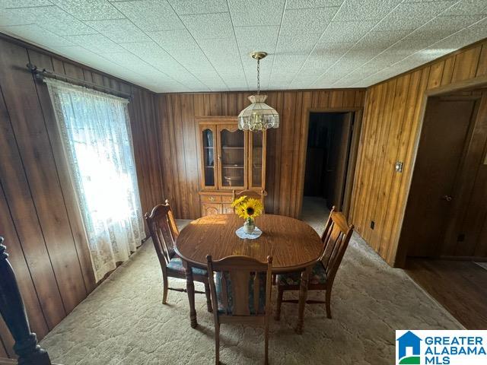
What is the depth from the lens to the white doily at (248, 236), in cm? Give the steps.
Edges: (235, 231), (262, 233)
Physical size parallel to the image plane ≈ 25.5 cm
Size in the image = √((262 - 235)² + (233 - 231)²) = 27 px
Focal length ≈ 200 px
Depth = focal length × physical size / size in the image = 200 × 25.5 / 27 = 188.9 cm
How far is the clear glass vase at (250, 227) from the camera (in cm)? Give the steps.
Edges: (249, 218), (249, 234)
Physical size parallel to the image plane ≈ 14.9 cm
Size in the image = 234 - 218 = 16 px
Depth = focal length × physical size / size in the image = 200 × 14.9 / 16 = 186.2 cm
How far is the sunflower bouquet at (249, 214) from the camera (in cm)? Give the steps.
Edges: (235, 199), (252, 233)
Physical size parallel to the image plane ≈ 34.8 cm
Size in the image = √((252 - 235)² + (233 - 199)²) = 38 px
Depth = focal length × physical size / size in the image = 200 × 34.8 / 38 = 183.2 cm
